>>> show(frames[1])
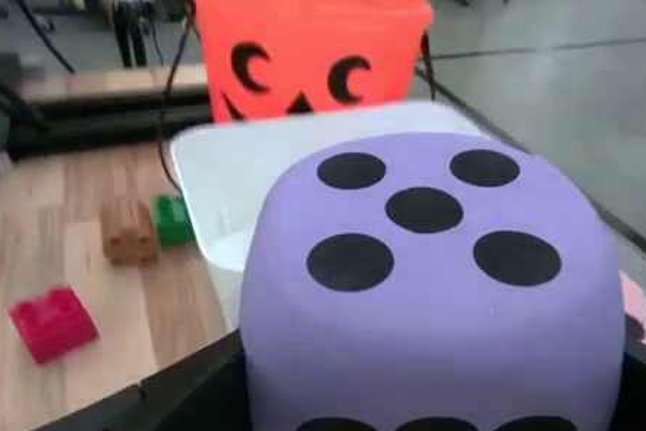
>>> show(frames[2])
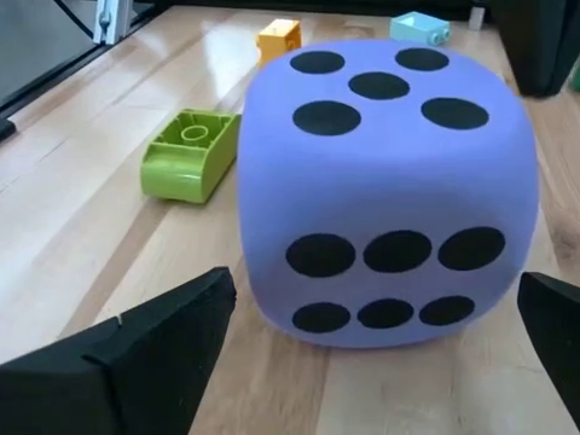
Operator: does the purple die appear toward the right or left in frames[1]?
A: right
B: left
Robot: A
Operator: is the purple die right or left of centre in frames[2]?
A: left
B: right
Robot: B
